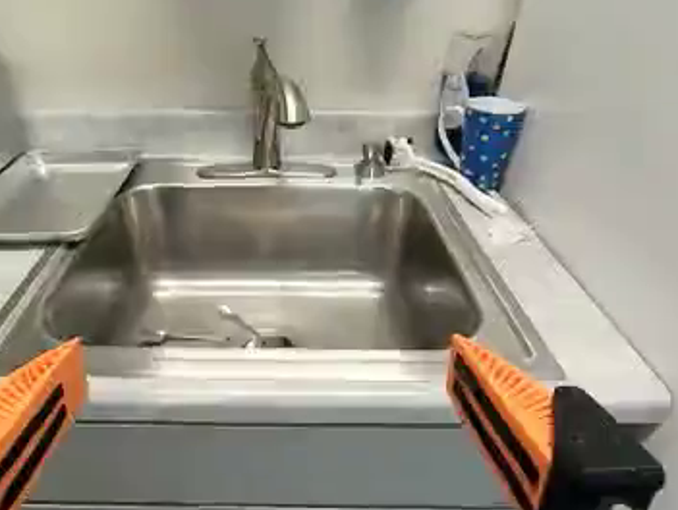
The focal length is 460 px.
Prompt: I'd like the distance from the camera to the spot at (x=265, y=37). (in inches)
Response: Looks like 32.6 inches.

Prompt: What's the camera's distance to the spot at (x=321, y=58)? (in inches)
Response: 34.1 inches, roughly.

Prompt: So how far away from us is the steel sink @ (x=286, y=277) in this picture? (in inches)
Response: Somewhere near 35.4 inches.

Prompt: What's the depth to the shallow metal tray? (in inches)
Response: Depth: 28.2 inches.

